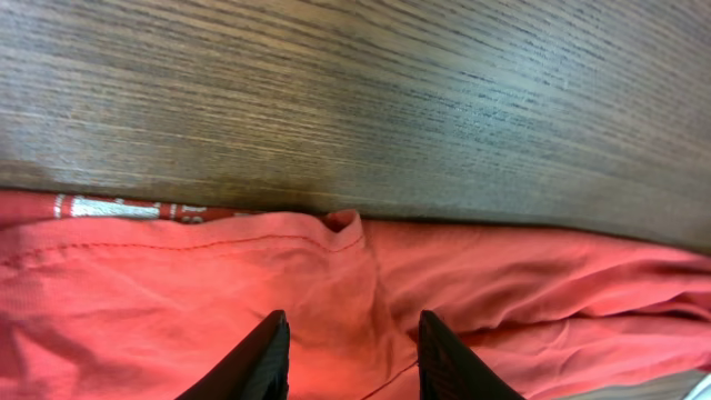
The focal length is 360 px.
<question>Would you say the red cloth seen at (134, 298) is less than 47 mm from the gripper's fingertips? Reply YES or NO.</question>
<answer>NO.</answer>
